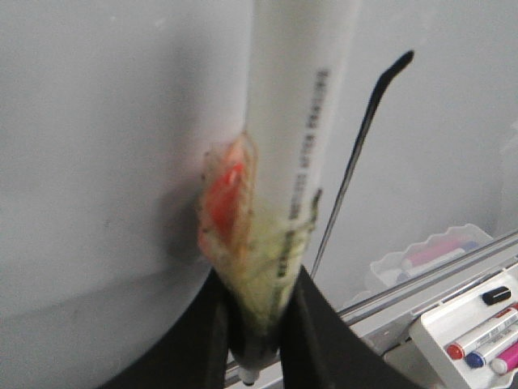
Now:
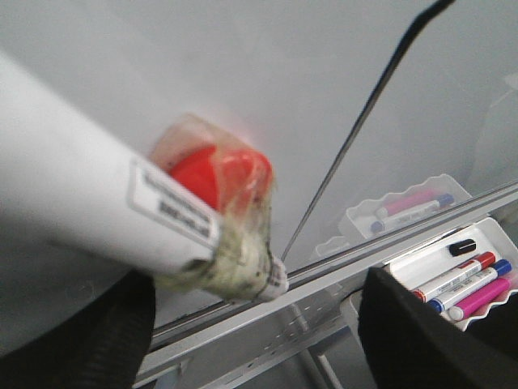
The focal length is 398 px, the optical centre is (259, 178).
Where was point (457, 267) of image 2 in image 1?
[494, 316]
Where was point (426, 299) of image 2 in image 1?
[464, 353]
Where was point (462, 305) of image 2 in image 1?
[505, 356]
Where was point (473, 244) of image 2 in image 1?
[507, 291]
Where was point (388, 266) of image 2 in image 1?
[419, 319]
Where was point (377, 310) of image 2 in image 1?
on the gripper
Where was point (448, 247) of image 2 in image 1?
[482, 296]
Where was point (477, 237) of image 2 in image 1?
[510, 283]
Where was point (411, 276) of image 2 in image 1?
[446, 329]
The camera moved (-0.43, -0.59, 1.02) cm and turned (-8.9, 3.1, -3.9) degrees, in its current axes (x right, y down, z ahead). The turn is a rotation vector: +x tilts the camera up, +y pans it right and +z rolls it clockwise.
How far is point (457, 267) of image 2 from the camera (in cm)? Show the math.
Same point in image 1: (494, 316)
Lens distortion: small
With the camera's turn undone = (494, 316) rotated by (8.9, -3.1, 3.9) degrees = (450, 261)
Parallax in x = 450 - 457 = -7 px, too small to triangulate
Depth ≈ 47.3 cm
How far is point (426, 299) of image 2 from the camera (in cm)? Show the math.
Same point in image 1: (464, 353)
Lens distortion: small
With the camera's turn undone = (464, 353) rotated by (8.9, -3.1, 3.9) degrees = (418, 292)
Parallax in x = 418 - 426 = -8 px, too small to triangulate
Depth ≈ 42.4 cm
